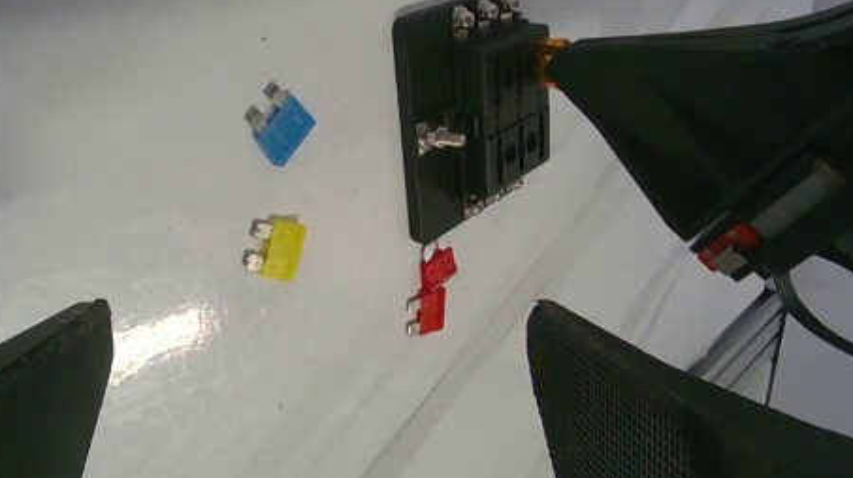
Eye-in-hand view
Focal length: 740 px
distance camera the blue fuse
Approximately 22.3 cm
